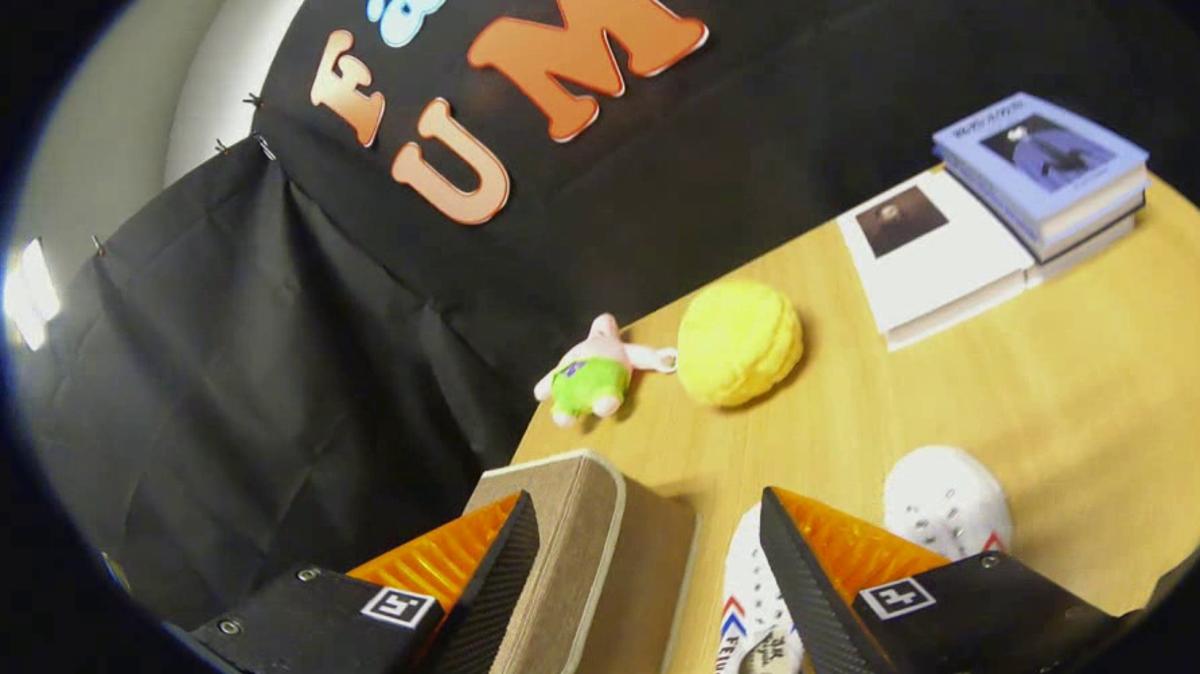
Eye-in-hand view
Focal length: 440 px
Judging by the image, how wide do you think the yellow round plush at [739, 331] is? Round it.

14 cm.

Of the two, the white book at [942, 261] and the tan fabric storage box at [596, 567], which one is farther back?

The white book.

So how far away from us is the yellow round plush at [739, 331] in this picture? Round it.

45 cm.

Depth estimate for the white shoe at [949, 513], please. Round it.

22 cm.

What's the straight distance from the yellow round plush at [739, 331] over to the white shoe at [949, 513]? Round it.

29 cm.

